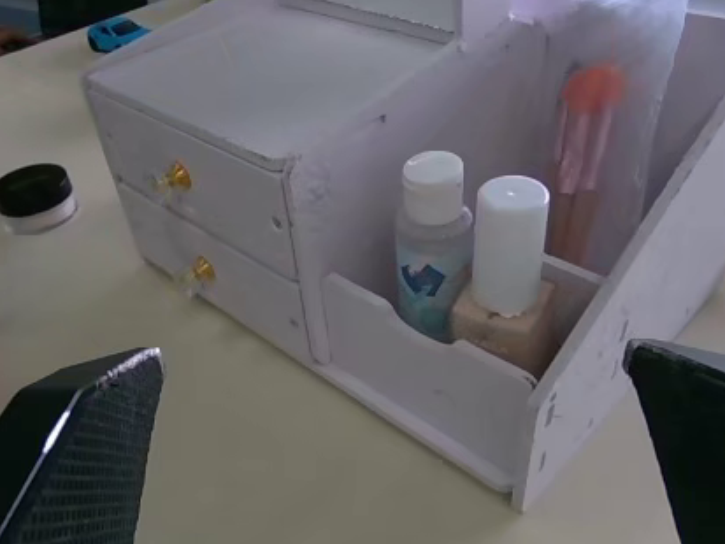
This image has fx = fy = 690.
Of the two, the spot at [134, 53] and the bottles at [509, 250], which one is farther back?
the spot at [134, 53]

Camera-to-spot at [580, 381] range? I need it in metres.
0.255 m

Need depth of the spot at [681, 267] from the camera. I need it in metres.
0.298 m

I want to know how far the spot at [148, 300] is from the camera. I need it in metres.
0.391 m

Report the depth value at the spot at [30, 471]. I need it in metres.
0.061 m

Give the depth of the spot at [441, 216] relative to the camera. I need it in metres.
0.267 m

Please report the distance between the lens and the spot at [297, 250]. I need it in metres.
0.289 m

